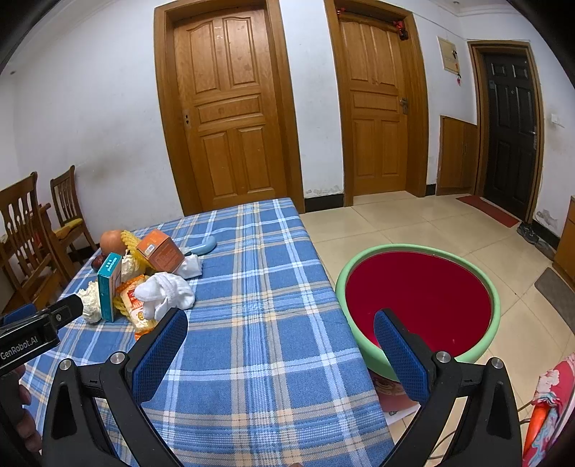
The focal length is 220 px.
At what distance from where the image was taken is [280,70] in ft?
3.962

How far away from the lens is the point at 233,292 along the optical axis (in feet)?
0.900

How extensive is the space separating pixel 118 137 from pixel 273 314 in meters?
1.814

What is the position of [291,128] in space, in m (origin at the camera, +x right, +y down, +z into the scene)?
(0.064, -0.849, 1.451)

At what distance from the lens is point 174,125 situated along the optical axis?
1341 millimetres

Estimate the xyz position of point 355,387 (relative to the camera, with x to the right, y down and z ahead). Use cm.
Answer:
(6.0, 11.8, 15.1)

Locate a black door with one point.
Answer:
(511,126)

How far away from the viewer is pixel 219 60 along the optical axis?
1248 mm

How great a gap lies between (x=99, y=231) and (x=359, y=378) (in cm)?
222.6

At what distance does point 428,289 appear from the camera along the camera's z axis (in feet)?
1.111

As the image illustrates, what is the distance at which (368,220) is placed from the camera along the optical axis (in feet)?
5.205

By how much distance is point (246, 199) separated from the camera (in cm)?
190.2

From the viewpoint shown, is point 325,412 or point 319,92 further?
point 319,92

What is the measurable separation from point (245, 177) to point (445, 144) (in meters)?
2.037

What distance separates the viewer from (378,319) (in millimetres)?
103

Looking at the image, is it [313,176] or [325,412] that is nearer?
[325,412]

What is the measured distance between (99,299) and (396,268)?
18.20 inches
